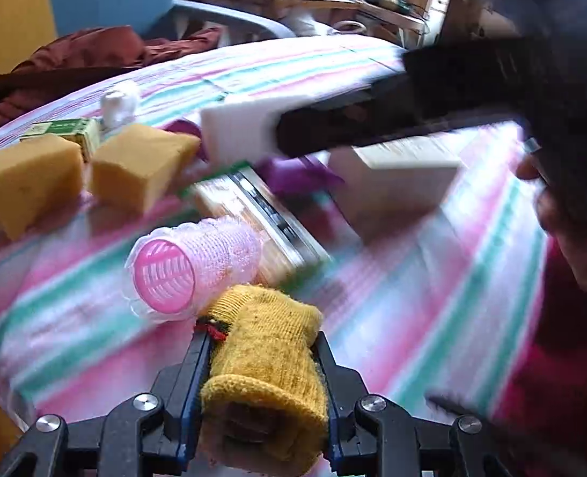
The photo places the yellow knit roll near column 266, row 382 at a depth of 8 cm.
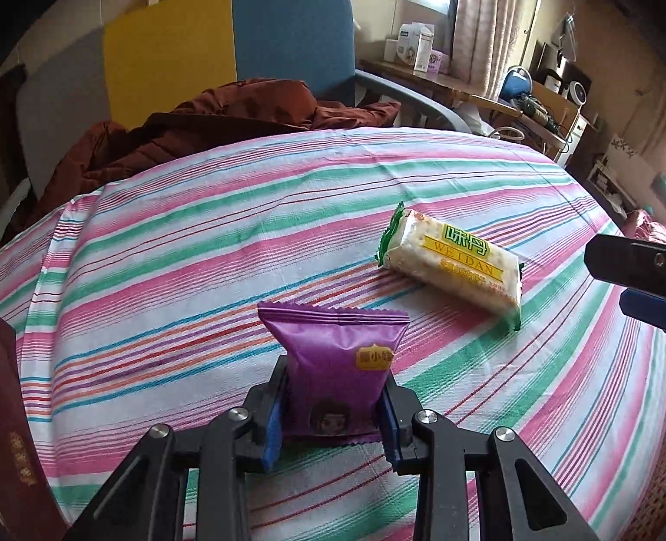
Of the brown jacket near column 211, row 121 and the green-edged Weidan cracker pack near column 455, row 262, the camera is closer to the green-edged Weidan cracker pack.
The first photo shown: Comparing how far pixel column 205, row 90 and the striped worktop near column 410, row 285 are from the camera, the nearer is the striped worktop near column 410, row 285.
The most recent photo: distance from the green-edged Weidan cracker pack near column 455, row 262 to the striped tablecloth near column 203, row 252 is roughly 16 cm
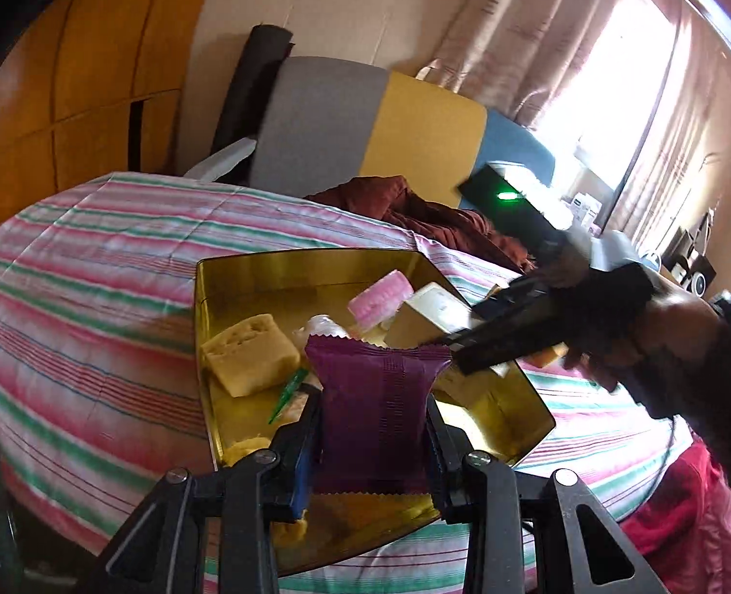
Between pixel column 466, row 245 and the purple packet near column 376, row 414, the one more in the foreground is the purple packet near column 376, row 414.
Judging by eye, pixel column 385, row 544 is 12 cm from the camera.
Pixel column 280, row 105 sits 83 cm from the camera.
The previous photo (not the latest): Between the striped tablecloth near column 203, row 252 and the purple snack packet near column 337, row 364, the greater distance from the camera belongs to the striped tablecloth.
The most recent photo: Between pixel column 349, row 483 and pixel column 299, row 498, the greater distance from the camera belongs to pixel column 349, row 483.
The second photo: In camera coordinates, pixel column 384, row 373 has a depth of 9 cm.
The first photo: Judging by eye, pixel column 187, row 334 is 16 cm from the camera.
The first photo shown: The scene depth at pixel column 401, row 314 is 19 cm.
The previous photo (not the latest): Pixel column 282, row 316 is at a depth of 9 cm.
